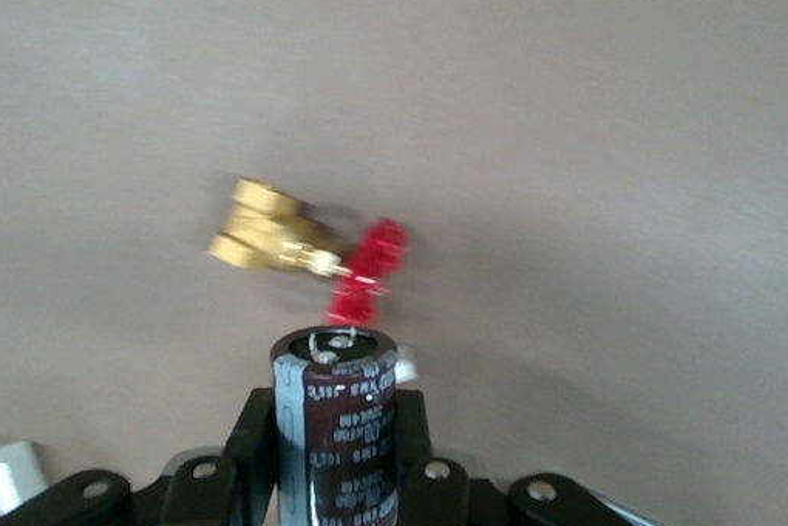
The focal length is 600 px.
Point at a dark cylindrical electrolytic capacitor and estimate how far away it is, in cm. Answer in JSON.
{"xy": [334, 370], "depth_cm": 13.4}
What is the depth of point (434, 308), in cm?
26.9
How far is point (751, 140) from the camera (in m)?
0.27
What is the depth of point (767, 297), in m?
0.27
